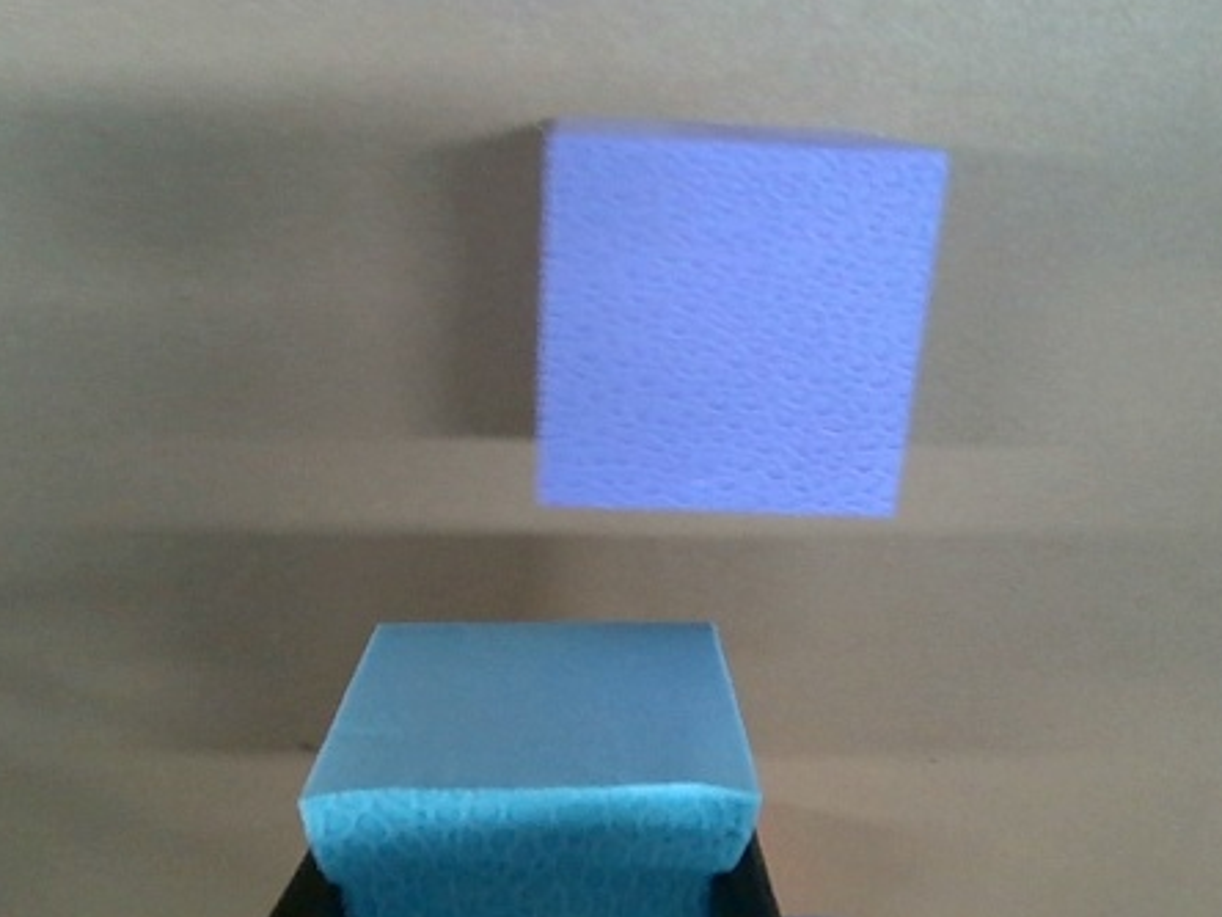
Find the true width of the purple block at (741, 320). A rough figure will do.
approx. 6cm
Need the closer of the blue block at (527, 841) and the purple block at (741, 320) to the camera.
the blue block
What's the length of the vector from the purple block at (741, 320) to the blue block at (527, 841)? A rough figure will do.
approx. 8cm
